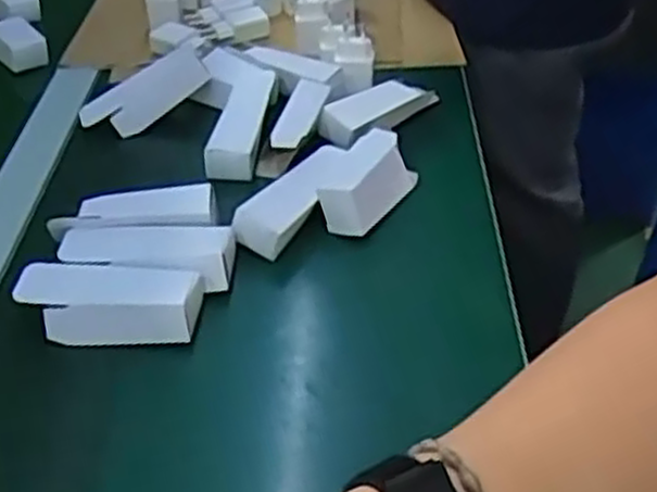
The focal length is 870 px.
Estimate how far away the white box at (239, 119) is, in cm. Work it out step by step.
Edge pixels: (249, 70), (225, 180)
Actual size ≈ 10.9 cm
Size in the image = √((249 - 225)² + (180 - 70)²) = 113 px
Depth = focal length · actual size / size in the image = 870 · 10.9 / 113 = 83.9 cm
